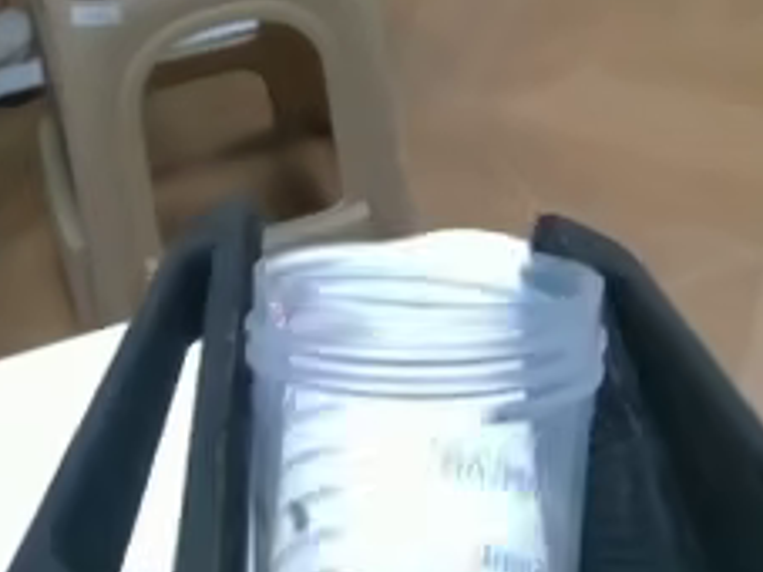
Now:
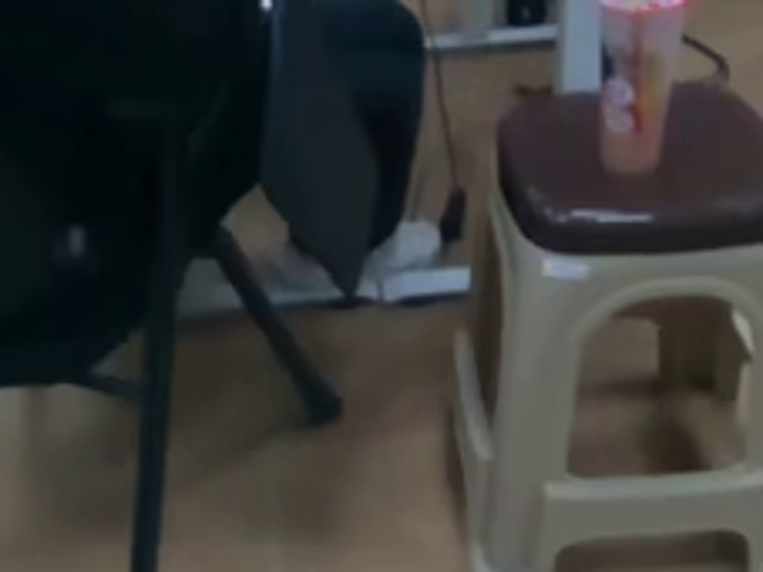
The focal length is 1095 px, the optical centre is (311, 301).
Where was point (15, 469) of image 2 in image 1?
out of view
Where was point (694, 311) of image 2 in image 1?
[289, 53]
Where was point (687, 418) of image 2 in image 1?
[307, 167]
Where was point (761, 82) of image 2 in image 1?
out of view
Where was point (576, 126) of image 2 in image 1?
out of view
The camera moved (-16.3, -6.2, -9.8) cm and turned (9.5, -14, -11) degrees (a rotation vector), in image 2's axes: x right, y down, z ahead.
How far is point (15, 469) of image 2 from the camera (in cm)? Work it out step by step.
Match in image 1: out of view, so can't triangulate
Depth ≈ 151.8 cm
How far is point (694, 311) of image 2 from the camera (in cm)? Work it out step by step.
Match in image 1: (289, 53)
Lens distortion: small
Corrected for the turn = (289, 53) rotated by (-9.5, 14, 11) degrees = (588, 260)
Parallax in x = 588 - 694 = -106 px
Pixels from centre = 588 - 311 = 277 px
Depth = (focal length × move right - pixels from centre × move ahead) / parallax = (1095 × (-16.3) - 277 × (-9.8)) / (-106) = (-17848.5 - (-2714.6)) / (-106) = -15133.9 / (-106) = 142.8 cm
